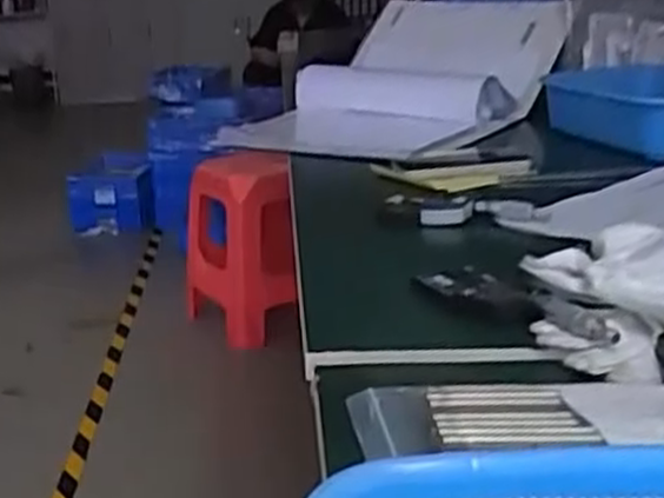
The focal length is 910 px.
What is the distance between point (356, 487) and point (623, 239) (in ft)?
1.425

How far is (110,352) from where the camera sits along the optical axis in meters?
2.579

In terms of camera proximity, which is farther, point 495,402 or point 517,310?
point 517,310

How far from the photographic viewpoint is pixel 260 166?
2313 millimetres

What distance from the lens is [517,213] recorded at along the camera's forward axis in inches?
35.64

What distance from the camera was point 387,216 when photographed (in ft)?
3.083

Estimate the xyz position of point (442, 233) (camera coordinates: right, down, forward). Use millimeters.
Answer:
(103, -14, 920)

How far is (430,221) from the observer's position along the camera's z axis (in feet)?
2.998

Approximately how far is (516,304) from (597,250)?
0.336 ft

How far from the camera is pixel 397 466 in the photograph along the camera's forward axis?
0.367 meters

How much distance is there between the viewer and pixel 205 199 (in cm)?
257.2

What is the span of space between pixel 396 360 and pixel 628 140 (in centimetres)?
76.5

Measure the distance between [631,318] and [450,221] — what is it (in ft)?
0.942

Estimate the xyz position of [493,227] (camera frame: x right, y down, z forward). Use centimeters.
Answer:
(15.0, -1.9, 91.6)

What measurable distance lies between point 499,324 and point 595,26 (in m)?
0.897

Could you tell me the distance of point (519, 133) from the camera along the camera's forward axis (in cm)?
138.2

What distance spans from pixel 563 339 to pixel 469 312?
0.078 meters

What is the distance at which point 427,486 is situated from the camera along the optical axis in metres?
0.369

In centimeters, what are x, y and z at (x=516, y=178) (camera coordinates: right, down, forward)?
(19.9, -7.7, 107.4)
